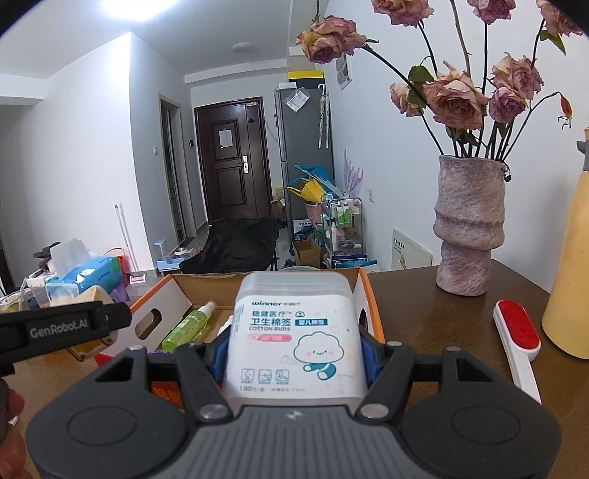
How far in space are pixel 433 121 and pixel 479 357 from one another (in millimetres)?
937

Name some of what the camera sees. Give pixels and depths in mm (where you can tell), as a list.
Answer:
- red lint brush [517,328]: 280 mm
- yellow jug [567,287]
- green spray bottle [188,326]: 374 mm

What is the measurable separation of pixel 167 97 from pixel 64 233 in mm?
2239

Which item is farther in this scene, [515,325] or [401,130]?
[401,130]

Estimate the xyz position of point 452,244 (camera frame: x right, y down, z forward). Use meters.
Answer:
(0.268, -0.037, 0.413)

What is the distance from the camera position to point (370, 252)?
1932mm

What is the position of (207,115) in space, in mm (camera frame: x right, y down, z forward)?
(-1553, -2618, 4087)

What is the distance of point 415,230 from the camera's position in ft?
3.921

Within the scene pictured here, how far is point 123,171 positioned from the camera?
7.371ft

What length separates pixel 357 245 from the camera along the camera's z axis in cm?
206.6

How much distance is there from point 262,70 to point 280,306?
4.944 metres

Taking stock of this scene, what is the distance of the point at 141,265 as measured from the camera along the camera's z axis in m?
2.630

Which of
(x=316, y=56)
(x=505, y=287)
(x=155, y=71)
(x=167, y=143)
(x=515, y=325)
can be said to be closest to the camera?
(x=316, y=56)

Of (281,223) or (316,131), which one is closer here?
(316,131)

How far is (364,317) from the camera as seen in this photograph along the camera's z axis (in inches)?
13.55

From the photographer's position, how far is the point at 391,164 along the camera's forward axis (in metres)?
1.359

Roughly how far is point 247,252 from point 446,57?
150.0 centimetres

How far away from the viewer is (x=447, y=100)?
22.4 cm
